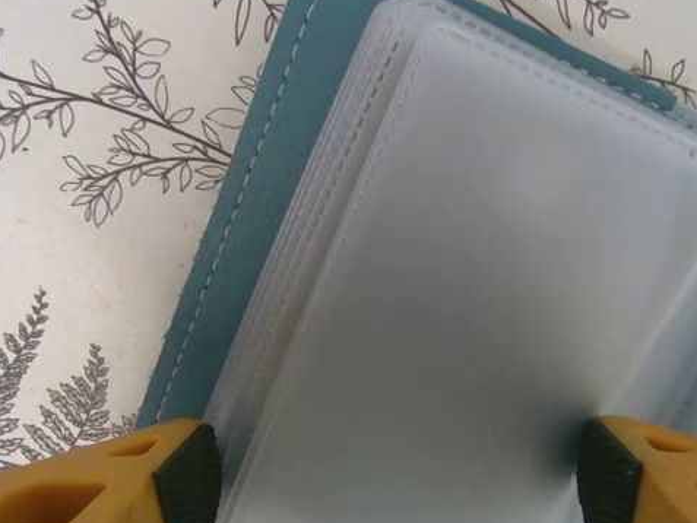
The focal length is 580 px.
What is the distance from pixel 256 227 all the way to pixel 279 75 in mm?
24

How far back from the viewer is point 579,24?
0.279 feet

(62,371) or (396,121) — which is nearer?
(396,121)

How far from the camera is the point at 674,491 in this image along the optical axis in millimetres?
65

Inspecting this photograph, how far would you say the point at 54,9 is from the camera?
0.091 m

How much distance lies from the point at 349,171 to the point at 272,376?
3.6 centimetres

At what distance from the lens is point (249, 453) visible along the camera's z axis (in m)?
0.100

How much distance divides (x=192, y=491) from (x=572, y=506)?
0.064 metres

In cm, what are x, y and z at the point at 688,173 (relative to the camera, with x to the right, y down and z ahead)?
(5.3, -1.4, 8.4)

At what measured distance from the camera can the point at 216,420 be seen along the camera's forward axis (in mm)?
101

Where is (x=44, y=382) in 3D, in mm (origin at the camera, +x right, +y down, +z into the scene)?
(-54, 21, 107)

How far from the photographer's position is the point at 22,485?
74mm

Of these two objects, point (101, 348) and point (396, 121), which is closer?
point (396, 121)

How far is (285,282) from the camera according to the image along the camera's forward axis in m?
0.093

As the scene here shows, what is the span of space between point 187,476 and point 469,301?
0.159 ft

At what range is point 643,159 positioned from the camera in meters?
0.084

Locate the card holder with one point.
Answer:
(256,193)
